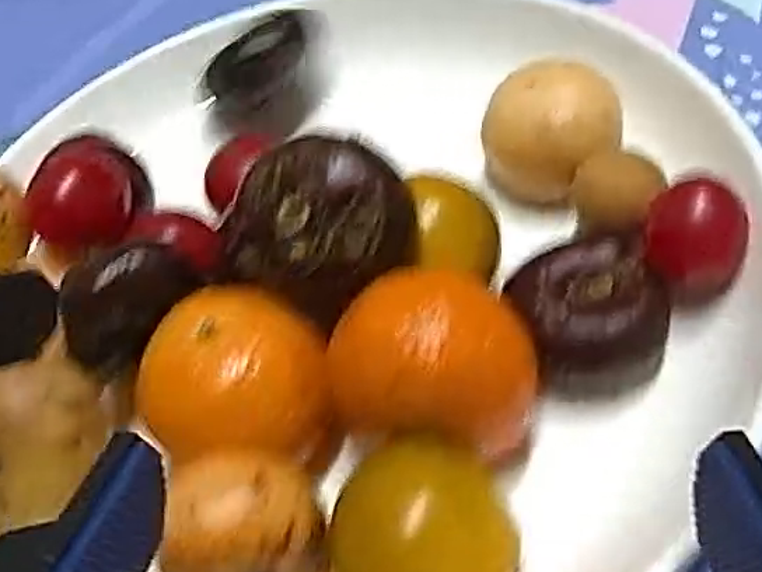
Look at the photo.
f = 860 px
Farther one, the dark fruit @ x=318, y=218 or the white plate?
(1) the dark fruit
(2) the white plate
2
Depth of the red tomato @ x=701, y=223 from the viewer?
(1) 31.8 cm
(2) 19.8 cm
2
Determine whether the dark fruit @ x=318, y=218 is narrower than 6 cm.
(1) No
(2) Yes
2
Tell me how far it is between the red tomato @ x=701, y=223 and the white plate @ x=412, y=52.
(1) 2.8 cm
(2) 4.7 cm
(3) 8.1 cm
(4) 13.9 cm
4
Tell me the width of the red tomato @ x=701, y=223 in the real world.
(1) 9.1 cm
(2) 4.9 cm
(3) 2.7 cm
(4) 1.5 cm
3
